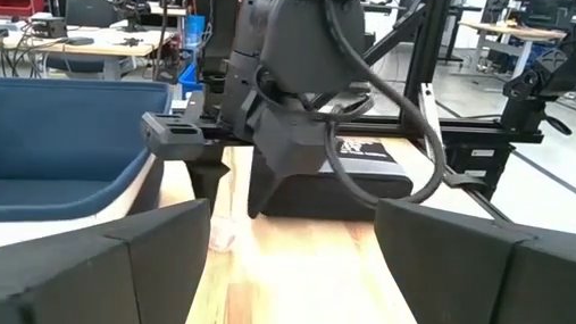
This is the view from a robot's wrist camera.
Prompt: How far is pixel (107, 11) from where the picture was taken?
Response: roughly 2.364 m

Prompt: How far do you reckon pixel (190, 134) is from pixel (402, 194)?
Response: roughly 0.266 m

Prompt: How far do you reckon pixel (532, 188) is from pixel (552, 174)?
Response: roughly 0.376 m

